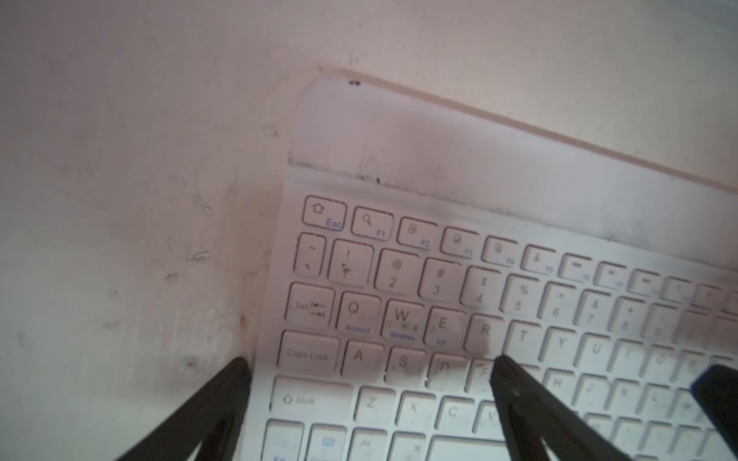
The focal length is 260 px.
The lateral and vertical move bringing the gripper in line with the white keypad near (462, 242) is 35 mm right and 38 mm up.
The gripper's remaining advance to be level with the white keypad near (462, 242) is 23 mm.
